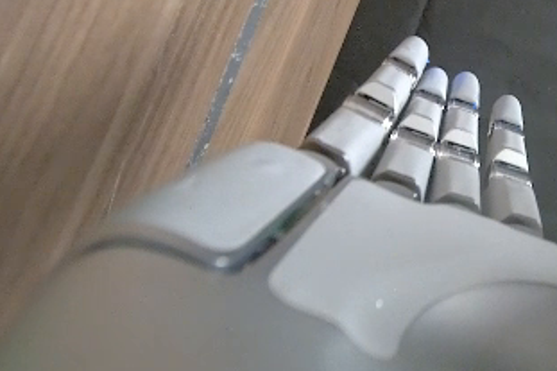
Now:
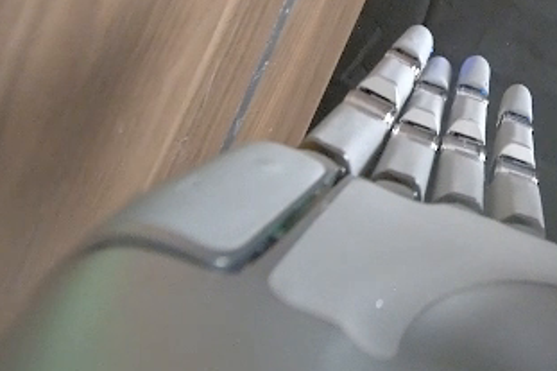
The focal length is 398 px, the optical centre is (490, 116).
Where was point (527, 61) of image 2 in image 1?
[521, 104]
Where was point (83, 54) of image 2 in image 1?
out of view
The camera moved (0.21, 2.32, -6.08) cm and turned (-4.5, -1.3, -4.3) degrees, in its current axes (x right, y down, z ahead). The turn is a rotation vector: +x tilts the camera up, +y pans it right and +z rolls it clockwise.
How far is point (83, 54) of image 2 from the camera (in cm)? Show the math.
Match in image 1: out of view, so can't triangulate
Depth by eye ≈ 16.2 cm
